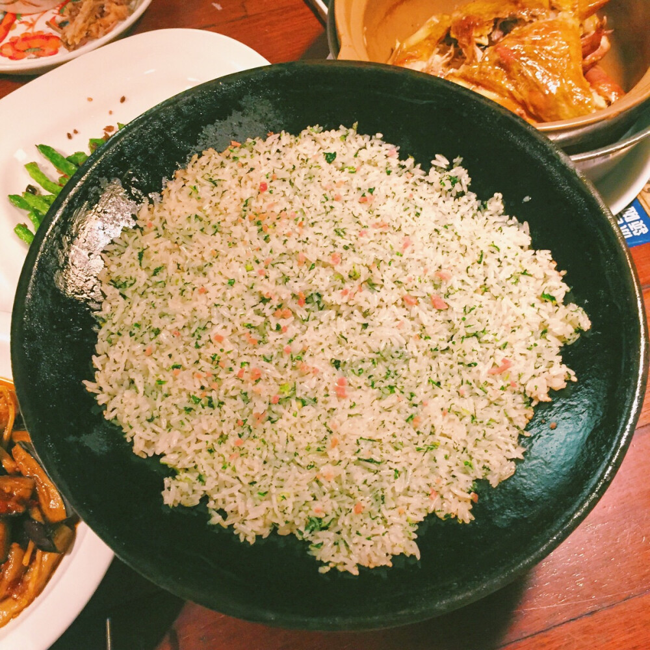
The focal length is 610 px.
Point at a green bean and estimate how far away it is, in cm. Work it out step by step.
Location: (57, 160)
Opposite edges: (37, 145), (74, 172)
Size in the image = √((74 − 37)² + (172 − 145)²) = 46 px
Actual size ≈ 3.0 cm
Distance from the camera = focal length × actual size / size in the image = 610 × 3.0 / 46 = 39.8 cm
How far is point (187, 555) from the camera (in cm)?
25.0
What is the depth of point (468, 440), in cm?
27.6
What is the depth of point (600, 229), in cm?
26.9
